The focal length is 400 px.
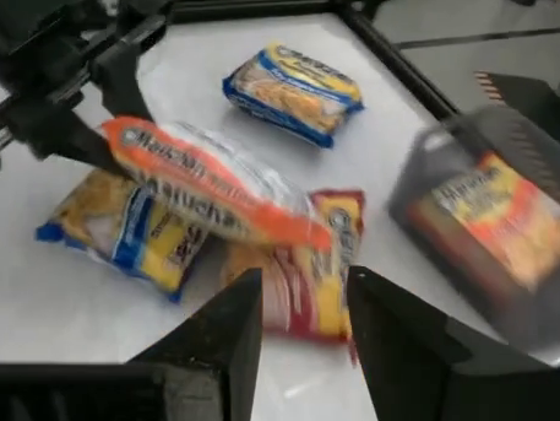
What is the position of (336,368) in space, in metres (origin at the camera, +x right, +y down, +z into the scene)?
(0.039, 0.112, 0.280)

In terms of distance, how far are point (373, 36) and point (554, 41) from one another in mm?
3066

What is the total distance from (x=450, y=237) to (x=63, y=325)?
299mm

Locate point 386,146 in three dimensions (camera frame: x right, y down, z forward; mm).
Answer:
(115, -69, 435)

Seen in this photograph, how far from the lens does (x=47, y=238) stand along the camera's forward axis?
266 mm

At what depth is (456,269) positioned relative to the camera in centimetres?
33.2

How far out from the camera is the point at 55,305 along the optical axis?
26.2 centimetres

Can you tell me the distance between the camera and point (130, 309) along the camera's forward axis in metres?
0.27

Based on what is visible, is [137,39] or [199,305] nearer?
[137,39]

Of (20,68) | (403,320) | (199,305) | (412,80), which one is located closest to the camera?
(403,320)

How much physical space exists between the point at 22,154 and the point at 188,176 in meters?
0.22

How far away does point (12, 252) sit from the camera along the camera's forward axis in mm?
277

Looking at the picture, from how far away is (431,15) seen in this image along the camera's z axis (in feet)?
8.85

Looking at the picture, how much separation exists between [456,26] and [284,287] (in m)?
2.96

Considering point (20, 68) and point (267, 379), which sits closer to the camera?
point (20, 68)

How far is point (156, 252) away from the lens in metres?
0.27

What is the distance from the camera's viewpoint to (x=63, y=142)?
229 mm

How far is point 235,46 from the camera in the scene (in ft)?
1.60

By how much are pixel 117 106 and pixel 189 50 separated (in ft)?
0.83

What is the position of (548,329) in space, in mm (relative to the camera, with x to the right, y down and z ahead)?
(225, 100, 337)

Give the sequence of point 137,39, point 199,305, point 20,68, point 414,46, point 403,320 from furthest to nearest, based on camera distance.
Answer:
point 414,46
point 199,305
point 137,39
point 20,68
point 403,320

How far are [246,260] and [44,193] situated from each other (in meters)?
0.18

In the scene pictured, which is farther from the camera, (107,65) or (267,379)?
(267,379)
